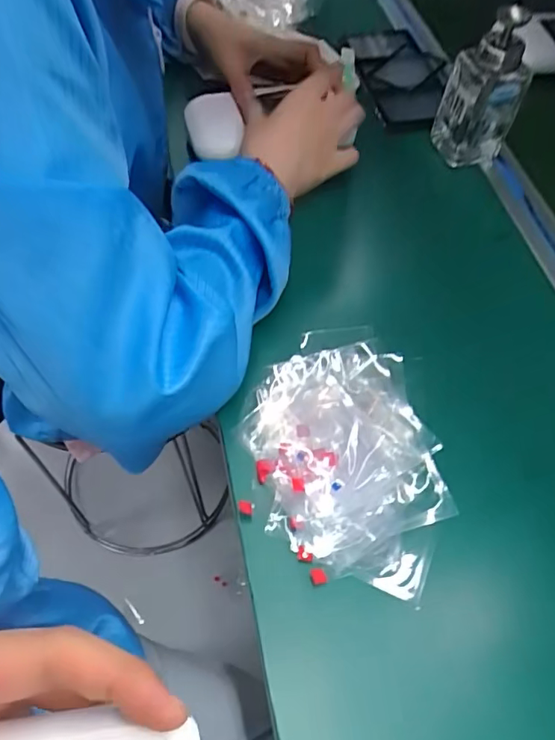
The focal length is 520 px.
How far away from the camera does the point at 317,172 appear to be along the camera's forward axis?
1.679ft

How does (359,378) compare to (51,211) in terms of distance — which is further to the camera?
(359,378)

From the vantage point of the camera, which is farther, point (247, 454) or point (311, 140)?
point (311, 140)

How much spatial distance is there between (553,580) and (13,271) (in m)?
0.415

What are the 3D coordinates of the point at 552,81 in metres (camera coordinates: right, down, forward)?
(0.336, -0.348, 0.707)

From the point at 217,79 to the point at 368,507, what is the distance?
1.822ft

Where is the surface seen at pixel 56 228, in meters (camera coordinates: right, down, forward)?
(-0.113, -0.071, 0.274)

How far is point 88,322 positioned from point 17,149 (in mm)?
90

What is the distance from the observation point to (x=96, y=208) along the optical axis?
28.5cm

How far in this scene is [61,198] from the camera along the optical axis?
273mm

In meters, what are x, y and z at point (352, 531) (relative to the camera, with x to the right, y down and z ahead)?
(0.048, 0.104, 0.325)

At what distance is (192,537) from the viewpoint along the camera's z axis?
107.2 cm

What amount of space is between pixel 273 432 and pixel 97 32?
9.96 inches

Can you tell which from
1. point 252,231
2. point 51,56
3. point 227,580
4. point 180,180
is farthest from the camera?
point 227,580

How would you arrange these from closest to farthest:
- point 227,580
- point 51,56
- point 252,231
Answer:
point 51,56 → point 252,231 → point 227,580

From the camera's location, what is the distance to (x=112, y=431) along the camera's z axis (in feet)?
1.082

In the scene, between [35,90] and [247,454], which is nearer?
[35,90]

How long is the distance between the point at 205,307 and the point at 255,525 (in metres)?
0.141

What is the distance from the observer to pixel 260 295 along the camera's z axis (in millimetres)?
412

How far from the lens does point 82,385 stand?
0.303 m

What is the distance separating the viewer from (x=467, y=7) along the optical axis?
0.933 meters

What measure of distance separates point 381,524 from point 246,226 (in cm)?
22.3

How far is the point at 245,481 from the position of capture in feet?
1.118
